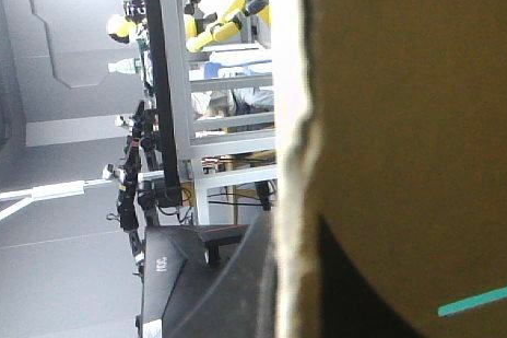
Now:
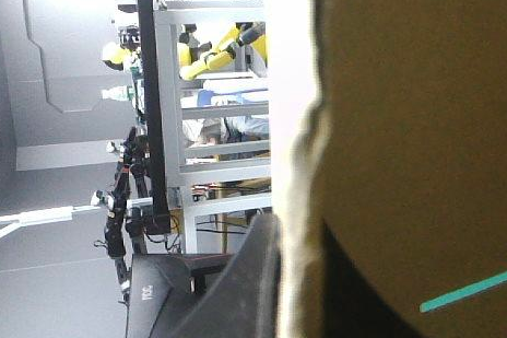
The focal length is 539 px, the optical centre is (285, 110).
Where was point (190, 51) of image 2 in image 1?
[196, 23]
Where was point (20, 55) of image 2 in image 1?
[25, 30]
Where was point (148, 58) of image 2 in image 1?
[154, 30]
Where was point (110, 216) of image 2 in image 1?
[122, 189]
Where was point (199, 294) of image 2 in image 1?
[213, 266]
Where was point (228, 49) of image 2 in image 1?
[234, 20]
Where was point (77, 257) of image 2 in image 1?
[90, 230]
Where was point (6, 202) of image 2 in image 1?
[17, 178]
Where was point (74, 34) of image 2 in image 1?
[78, 8]
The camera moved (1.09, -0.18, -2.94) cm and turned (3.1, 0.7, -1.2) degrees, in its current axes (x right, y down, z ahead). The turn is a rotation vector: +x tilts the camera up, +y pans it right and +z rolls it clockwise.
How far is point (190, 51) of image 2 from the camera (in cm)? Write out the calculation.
Match in image 1: (196, 23)
Lens distortion: small
Without the rotation = (196, 23) rotated by (-3.1, -0.7, 1.2) degrees = (191, 51)
Shift in x = 191 − 190 = 1 px, too small to triangulate
Depth ≈ 346.7 cm
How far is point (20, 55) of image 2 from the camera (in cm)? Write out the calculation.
Match in image 1: (25, 30)
Lens distortion: small
Without the rotation = (25, 30) rotated by (-3.1, -0.7, 1.2) degrees = (20, 54)
Shift in y = 54 − 55 = -1 px, too small to triangulate
Depth ≈ 510.1 cm
